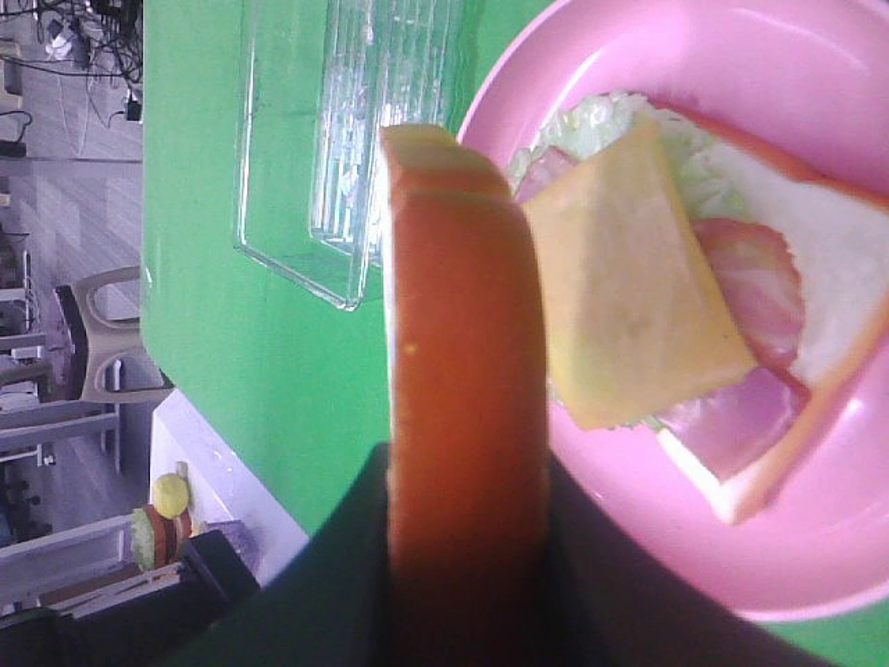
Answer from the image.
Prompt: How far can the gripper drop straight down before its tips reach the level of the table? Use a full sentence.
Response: The fingertips are 15 cm off the table.

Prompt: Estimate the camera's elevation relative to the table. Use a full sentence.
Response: The camera is 23 cm above the table.

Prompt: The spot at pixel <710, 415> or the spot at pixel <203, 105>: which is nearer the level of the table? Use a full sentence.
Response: Of the spot at pixel <710, 415> and the spot at pixel <203, 105>, the spot at pixel <203, 105> is lower.

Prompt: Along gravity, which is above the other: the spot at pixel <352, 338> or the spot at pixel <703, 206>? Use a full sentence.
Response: Of the spot at pixel <352, 338> and the spot at pixel <703, 206>, the spot at pixel <703, 206> is higher.

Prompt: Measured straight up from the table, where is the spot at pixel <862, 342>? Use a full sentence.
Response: Measured up from the table, the spot at pixel <862, 342> is at 2 cm.

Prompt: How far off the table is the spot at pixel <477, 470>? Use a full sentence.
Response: Relative to the table, the height of the spot at pixel <477, 470> is 18 cm.

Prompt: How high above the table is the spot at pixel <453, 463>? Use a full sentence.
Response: The spot at pixel <453, 463> is 18 cm above the table.

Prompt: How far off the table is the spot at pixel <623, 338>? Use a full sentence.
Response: The spot at pixel <623, 338> is 4 cm above the table.

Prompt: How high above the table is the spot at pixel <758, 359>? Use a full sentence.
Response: The spot at pixel <758, 359> is 3 cm above the table.

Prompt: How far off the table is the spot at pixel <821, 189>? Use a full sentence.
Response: Measured up from the table, the spot at pixel <821, 189> is at 2 cm.

